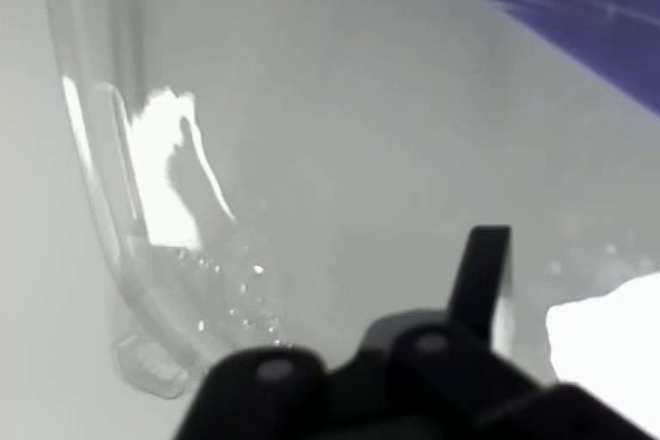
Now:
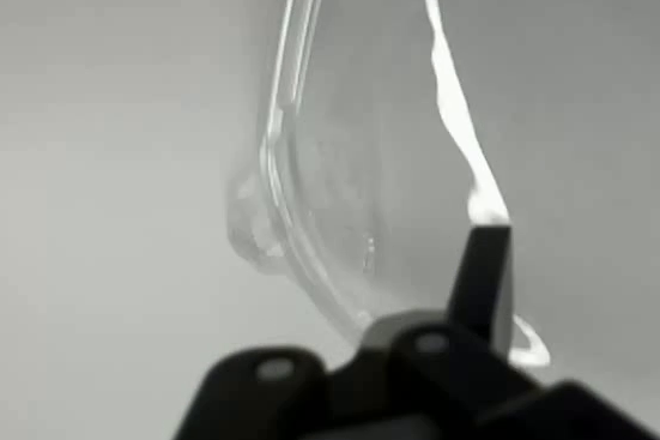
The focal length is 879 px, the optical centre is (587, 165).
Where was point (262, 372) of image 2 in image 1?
on the gripper
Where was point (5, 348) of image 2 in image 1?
out of view
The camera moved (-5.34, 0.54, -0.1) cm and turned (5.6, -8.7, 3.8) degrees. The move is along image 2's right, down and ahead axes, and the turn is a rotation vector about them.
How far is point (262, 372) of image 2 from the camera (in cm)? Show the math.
Match in image 1: it moves with the camera, so can't triangulate
Depth ≈ 10.6 cm
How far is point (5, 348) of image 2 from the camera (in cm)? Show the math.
Match in image 1: out of view, so can't triangulate
Depth ≈ 34.0 cm
